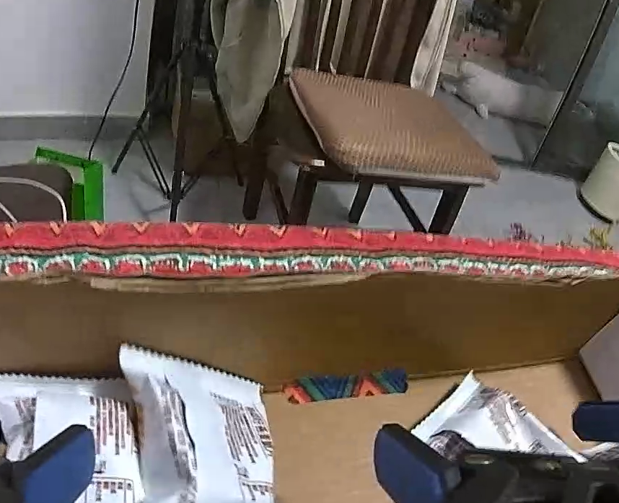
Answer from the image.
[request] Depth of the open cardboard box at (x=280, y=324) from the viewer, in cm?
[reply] 18.2 centimeters
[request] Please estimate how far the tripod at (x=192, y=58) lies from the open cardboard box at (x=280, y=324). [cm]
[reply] 122.2 centimeters
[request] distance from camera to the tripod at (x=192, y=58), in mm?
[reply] 1261 millimeters
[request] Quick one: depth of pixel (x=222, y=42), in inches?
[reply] 46.4 inches
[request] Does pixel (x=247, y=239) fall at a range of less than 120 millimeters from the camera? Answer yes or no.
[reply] No
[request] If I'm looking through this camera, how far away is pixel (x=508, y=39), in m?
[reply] 3.155 meters
